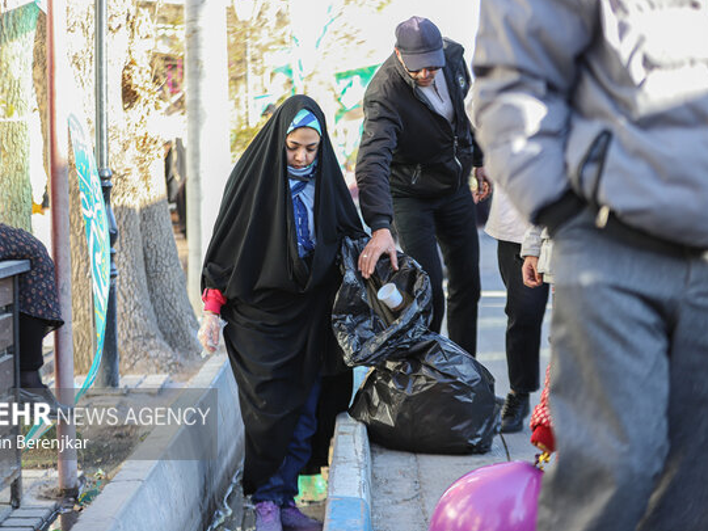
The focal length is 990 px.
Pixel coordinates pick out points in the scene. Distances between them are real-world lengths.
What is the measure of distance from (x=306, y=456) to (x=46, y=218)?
7806 mm

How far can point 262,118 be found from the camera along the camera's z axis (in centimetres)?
995

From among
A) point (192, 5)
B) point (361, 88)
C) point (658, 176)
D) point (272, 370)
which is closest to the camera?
point (658, 176)

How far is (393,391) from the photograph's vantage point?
443 cm

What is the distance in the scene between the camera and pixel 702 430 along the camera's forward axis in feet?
6.95

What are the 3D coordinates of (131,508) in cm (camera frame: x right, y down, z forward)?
(-77, 84, 341)

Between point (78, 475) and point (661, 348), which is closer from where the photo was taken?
point (661, 348)

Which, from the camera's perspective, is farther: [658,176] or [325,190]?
[325,190]

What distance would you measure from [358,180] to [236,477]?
6.13 ft

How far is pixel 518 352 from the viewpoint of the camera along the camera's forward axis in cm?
483

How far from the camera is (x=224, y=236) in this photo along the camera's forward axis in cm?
437

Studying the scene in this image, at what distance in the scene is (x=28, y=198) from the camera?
5.94 metres

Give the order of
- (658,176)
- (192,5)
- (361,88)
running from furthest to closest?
(361,88)
(192,5)
(658,176)

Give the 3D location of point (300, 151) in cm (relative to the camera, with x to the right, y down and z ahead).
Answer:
(-22, -48, 419)

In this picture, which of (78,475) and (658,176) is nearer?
(658,176)

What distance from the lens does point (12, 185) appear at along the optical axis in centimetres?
579

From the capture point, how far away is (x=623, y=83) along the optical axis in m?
2.10

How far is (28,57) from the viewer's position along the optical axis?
5.89 meters

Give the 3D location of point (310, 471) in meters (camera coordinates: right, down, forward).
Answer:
(-0.21, 0.98, 4.72)

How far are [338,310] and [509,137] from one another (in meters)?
2.25

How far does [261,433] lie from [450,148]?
1.75m

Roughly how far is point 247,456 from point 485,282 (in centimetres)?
826

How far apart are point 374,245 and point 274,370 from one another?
0.70 metres
